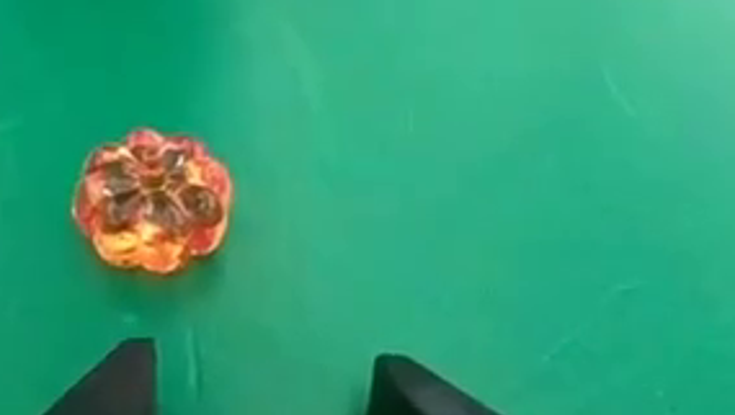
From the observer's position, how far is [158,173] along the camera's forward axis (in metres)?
0.114

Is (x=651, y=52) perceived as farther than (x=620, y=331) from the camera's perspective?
Yes

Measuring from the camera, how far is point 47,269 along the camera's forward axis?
0.114m

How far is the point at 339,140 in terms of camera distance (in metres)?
0.125

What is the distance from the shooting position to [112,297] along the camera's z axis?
0.109 metres

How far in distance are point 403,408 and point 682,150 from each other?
0.210 ft

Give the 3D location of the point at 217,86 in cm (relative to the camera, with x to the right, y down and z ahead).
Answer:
(-2.3, -1.9, 12.7)

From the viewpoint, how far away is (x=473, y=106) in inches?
5.15

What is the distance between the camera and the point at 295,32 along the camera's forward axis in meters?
0.133

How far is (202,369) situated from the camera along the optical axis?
106 mm

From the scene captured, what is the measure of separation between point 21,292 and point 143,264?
0.018m

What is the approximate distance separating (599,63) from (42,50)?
0.288 ft

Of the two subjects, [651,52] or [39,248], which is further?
[651,52]

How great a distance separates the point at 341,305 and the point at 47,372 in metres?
0.040

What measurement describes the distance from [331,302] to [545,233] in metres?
0.032

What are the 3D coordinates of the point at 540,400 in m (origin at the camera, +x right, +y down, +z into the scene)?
(0.021, 0.025, 0.112)

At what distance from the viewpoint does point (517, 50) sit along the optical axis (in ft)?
0.450

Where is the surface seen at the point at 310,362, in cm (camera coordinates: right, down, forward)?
(-0.8, 2.0, 10.9)

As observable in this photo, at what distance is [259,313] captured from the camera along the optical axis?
0.363ft
